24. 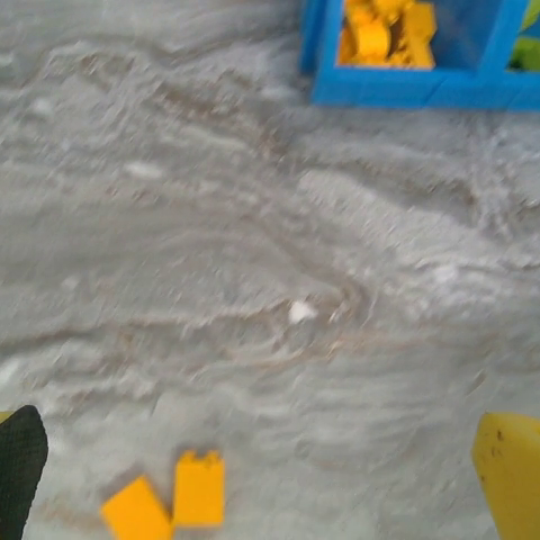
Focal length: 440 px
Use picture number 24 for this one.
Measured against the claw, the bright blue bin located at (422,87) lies right.
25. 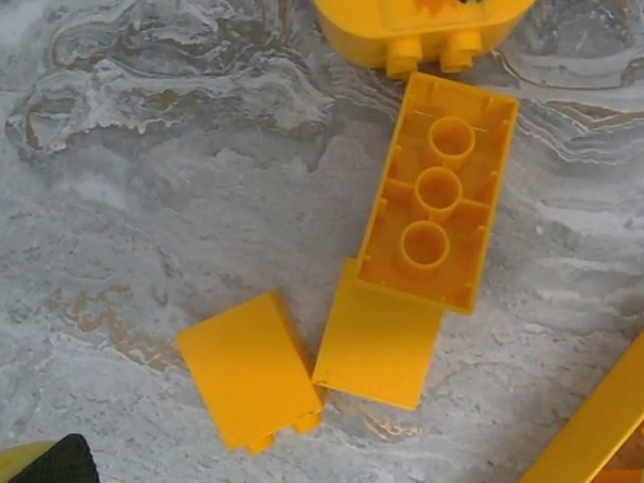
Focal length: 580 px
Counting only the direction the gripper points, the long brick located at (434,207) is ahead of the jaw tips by 75 millimeters.
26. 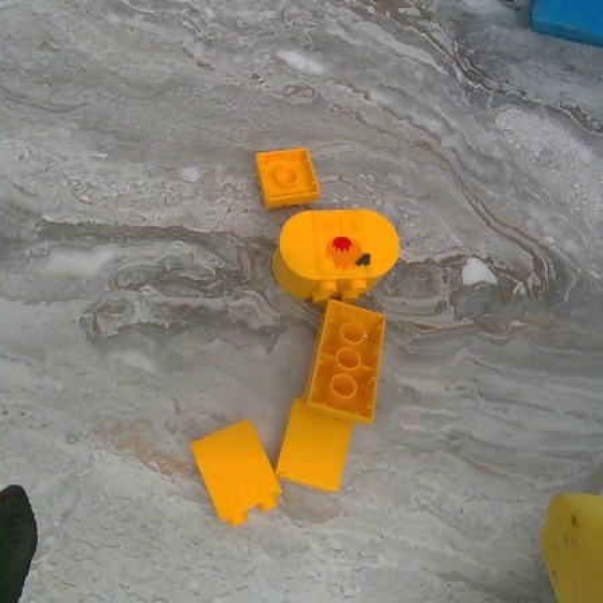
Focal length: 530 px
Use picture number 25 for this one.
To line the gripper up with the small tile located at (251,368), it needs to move 32 millimeters to the left.
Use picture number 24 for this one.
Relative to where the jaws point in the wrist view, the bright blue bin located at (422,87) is 51 millimeters up.
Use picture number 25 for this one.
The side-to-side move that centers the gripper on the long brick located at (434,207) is 19 millimeters to the right.
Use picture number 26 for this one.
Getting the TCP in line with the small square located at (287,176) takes 3 millimeters to the right and 16 millimeters up.
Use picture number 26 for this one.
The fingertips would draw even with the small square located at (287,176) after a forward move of 246 millimeters.
